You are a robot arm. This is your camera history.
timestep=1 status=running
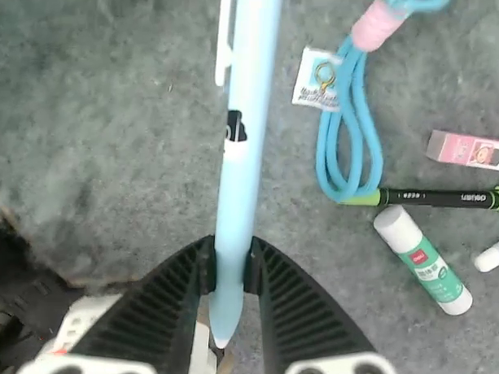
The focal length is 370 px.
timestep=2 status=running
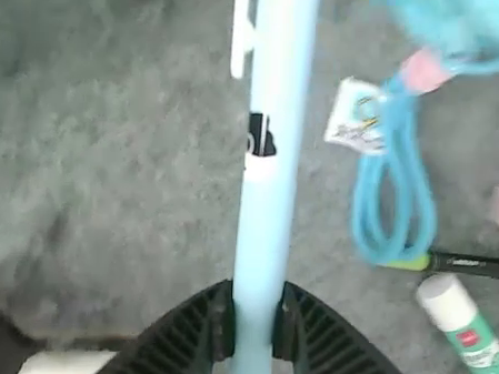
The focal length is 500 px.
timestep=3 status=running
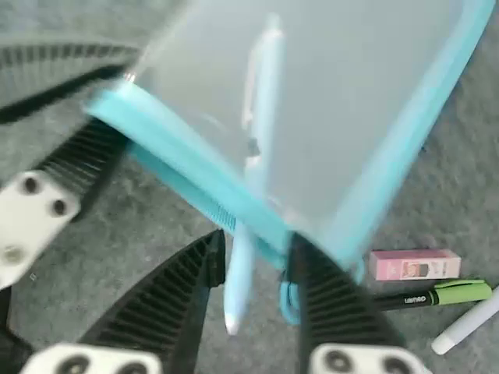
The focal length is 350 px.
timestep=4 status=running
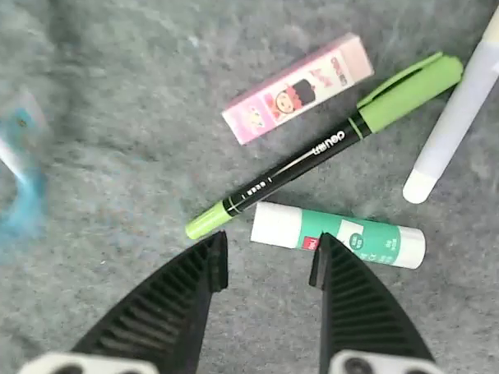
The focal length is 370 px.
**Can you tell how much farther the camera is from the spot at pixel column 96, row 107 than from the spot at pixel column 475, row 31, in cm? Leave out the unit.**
2.3

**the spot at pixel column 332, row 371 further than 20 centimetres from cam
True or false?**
False.

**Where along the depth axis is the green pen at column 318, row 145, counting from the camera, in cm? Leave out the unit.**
16.0

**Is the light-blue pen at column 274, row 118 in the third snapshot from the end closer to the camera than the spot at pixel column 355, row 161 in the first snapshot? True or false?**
True.

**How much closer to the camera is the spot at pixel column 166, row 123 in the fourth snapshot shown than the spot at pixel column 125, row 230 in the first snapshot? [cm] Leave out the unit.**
5.3

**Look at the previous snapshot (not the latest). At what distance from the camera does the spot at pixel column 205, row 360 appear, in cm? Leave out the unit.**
27.0

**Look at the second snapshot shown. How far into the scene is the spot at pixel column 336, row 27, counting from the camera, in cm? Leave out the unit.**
21.4

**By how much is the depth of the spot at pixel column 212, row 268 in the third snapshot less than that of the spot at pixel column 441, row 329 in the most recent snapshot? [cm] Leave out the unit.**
9.9

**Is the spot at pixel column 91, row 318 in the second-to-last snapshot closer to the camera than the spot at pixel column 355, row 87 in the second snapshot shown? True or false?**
False.

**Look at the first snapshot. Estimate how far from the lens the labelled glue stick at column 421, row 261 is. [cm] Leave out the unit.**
21.7

